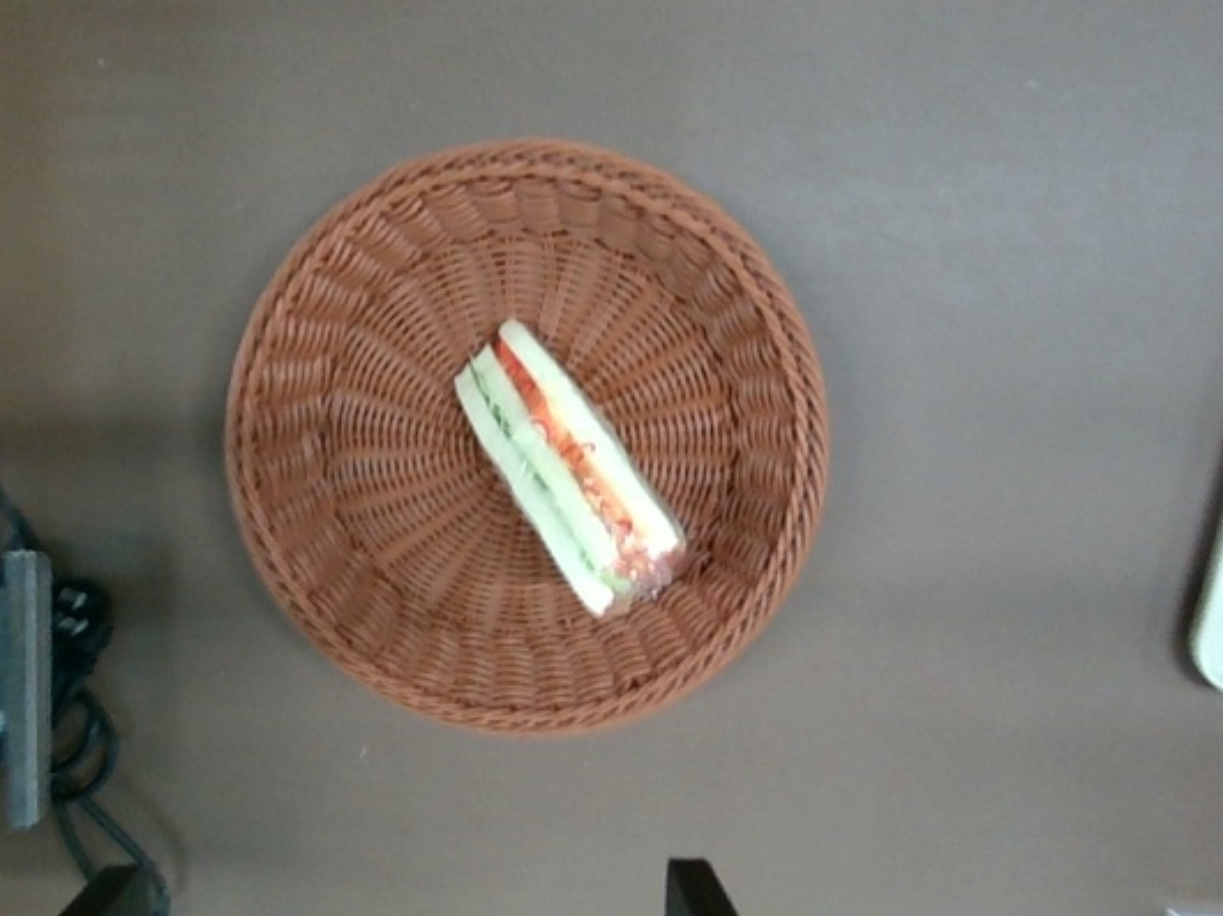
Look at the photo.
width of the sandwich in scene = 5.2 centimetres
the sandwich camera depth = 39.7 centimetres
